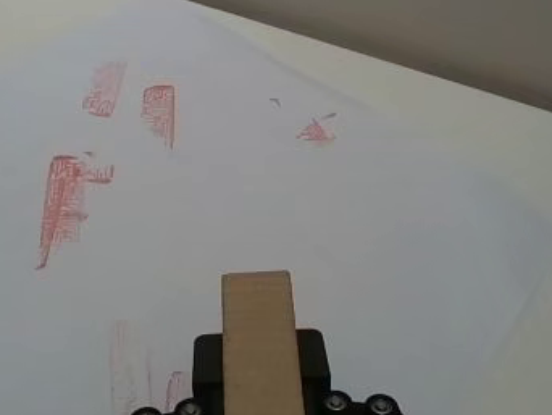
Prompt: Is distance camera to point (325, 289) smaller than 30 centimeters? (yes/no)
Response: yes

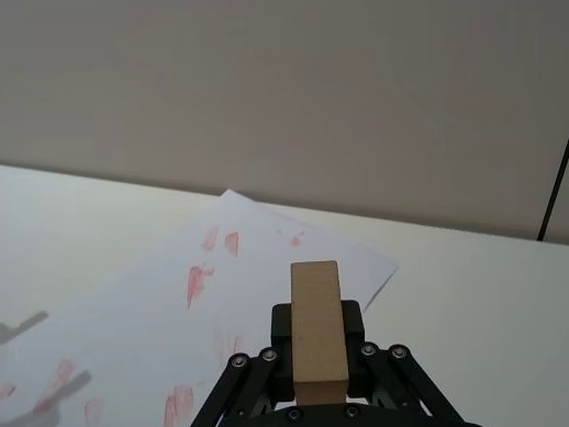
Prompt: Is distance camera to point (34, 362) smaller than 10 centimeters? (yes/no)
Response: no

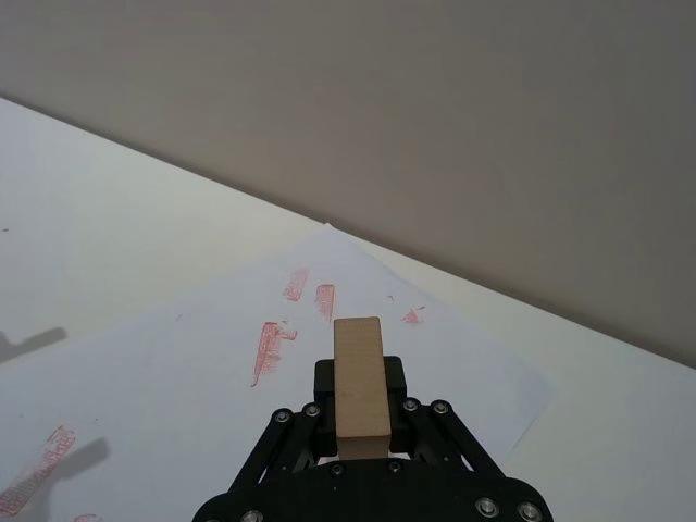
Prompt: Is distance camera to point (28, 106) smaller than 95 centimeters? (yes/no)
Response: yes

